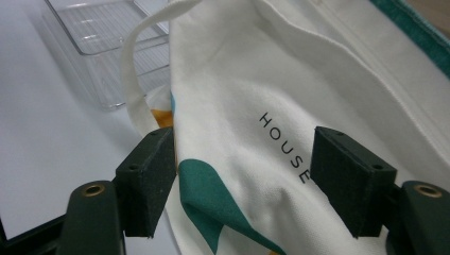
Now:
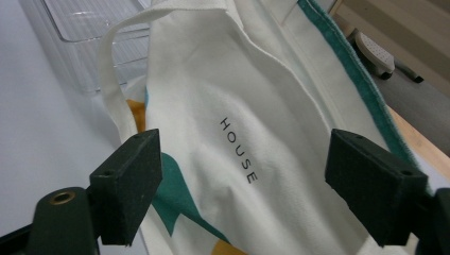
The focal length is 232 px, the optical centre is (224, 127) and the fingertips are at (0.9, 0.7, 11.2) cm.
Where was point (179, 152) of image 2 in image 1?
[216, 158]
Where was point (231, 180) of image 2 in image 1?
[283, 181]
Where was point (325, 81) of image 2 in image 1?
[380, 56]
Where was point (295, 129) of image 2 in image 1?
[350, 115]
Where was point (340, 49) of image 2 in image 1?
[398, 14]
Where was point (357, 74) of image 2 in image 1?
[426, 39]
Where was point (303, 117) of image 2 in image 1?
[361, 99]
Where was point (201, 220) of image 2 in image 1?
[251, 232]
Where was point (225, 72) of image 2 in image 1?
[258, 65]
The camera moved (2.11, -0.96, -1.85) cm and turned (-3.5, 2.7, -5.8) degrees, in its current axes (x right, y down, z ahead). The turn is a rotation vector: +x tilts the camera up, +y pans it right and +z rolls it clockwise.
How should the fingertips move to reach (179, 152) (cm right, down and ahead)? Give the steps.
Match in image 1: (216, 158)
Lens distortion: small
With the camera's turn undone = (216, 158) rotated by (3.5, -2.7, 5.8) degrees = (203, 142)
Parallax in x = 203 − 179 = 24 px
Pixels from centre = 203 − 224 = -21 px
Depth = (focal length × move right − pixels from centre × move ahead) ÷ parallax = (232 × 2.11 − (-21) × (-1.85)) ÷ 24 = (489.52 − 38.85) ÷ 24 = 450.67 ÷ 24 = 18.8 cm
Right of the camera = (x − centre x) × depth ÷ focal length = (179 − 224) × 18.8 ÷ 232 = -3.6 cm
Down from the camera = (y − centre y) × depth ÷ focal length = (152 − 127) × 18.8 ÷ 232 = 2.0 cm
From the fingertips = (right, down, depth) − fingertips = (-3.6, 2.0, 18.8) − (0.9, 0.7, 11.2) = (-4.5, 1.3, 7.6) cm
Between the fingers? no
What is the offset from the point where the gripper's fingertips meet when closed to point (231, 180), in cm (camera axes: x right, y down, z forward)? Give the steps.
Match in image 1: (283, 181)
Lens distortion: small
With the camera's turn undone = (283, 181) rotated by (3.5, -2.7, 5.8) degrees = (266, 171)
Parallax in x = 266 − 231 = 35 px
Pixels from centre = 266 − 224 = 42 px
Depth = (focal length × move right − pixels from centre × move ahead) ÷ parallax = (232 × 2.11 − 42 × (-1.85)) ÷ 35 = (489.52 − (-77.7)) ÷ 35 = 567.22 ÷ 35 = 16.2 cm
Right of the camera = (x − centre x) × depth ÷ focal length = (231 − 224) × 16.2 ÷ 232 = 0.5 cm
Down from the camera = (y − centre y) × depth ÷ focal length = (180 − 127) × 16.2 ÷ 232 = 3.7 cm
From the fingertips = (right, down, depth) − fingertips = (0.5, 3.7, 16.2) − (0.9, 0.7, 11.2) = (-0.4, 3.0, 5.0) cm
Between the fingers? no
